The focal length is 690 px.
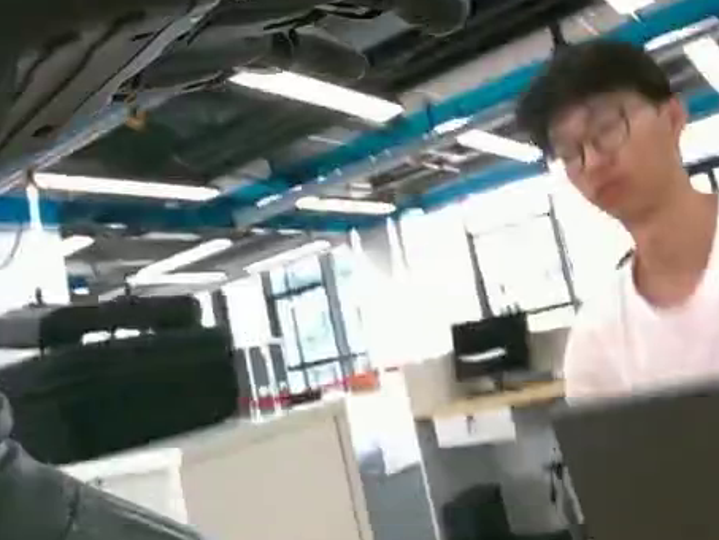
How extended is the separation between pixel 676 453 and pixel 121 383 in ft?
1.798

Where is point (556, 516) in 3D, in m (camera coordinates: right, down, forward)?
(0.862, 1.081, 2.913)

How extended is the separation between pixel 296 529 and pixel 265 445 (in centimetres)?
7.9

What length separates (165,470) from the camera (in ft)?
1.877

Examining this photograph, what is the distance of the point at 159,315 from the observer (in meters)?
0.787

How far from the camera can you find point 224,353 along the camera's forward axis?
2.563 feet

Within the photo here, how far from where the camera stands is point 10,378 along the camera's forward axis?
70.8cm

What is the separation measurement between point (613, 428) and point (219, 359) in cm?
54.8

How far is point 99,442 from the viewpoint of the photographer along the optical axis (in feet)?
2.209

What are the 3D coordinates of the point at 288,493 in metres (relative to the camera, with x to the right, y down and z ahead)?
(-0.061, 0.198, 0.627)

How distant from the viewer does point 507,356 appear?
294.3 centimetres

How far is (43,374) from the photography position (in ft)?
2.230

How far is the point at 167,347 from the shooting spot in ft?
2.403

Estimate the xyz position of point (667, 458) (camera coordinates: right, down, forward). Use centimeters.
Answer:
(13.3, 8.2, 28.1)

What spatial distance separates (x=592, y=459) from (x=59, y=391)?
0.526m

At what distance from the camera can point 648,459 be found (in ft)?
0.937
